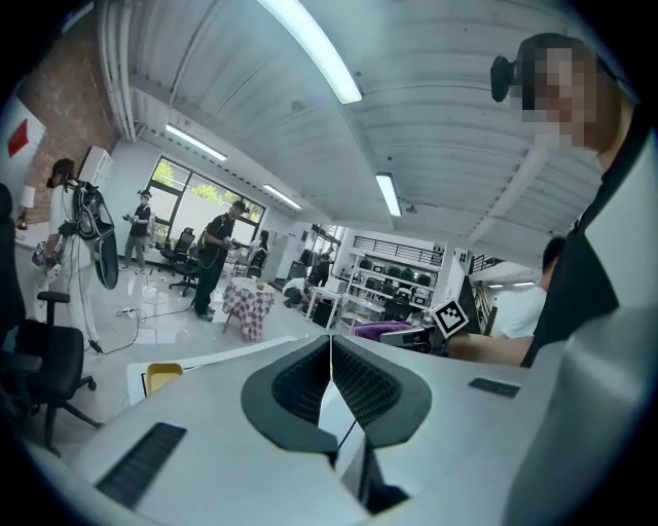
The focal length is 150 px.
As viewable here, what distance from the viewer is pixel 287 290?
154.39 inches

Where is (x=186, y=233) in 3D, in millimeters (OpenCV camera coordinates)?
(-3608, -712, 3097)

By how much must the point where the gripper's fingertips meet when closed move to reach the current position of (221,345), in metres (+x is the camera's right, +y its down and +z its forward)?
(-1.329, 0.979, 1.442)

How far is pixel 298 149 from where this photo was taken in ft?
7.29

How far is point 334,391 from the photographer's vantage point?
557mm

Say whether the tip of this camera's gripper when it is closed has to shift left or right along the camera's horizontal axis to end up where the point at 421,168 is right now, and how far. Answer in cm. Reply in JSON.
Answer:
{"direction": "right", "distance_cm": 130.7}

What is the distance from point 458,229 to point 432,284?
4.777ft

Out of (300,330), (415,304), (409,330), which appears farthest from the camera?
(415,304)

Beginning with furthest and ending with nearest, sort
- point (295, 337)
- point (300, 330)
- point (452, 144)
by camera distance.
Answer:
point (300, 330) > point (295, 337) > point (452, 144)

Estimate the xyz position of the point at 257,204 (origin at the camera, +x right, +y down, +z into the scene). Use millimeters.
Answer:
(-2490, -1978, 4955)

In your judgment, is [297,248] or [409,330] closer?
[409,330]

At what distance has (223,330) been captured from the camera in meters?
1.79

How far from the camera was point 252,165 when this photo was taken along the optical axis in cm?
308.5

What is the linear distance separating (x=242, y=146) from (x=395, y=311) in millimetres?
4199

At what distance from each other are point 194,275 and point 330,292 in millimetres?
2697

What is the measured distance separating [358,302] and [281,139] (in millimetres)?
3614

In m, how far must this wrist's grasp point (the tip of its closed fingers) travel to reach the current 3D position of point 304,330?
3.00

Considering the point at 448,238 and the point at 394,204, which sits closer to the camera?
the point at 394,204

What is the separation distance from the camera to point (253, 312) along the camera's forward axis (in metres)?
1.81

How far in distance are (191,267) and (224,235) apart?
4.052 ft

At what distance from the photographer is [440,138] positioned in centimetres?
123.3

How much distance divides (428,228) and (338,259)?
3.03 m

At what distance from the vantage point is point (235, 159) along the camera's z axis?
289.8 centimetres

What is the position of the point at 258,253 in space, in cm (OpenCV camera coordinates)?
(-150.8, -18.3, 315.1)

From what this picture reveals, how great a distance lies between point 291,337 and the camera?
237.7 cm

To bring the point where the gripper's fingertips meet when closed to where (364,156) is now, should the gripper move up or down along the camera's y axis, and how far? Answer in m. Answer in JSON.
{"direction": "up", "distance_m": 1.373}

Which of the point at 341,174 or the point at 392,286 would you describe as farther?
the point at 392,286
